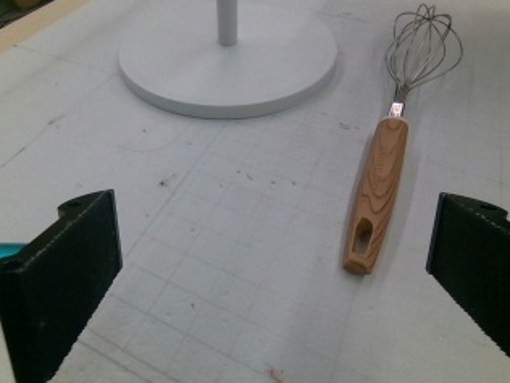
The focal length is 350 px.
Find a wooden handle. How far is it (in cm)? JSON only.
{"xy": [380, 178], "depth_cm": 21.8}
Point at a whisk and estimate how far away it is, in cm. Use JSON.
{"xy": [420, 60], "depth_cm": 34.3}
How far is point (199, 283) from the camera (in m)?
0.196
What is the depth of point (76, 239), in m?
0.078
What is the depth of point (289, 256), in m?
0.206
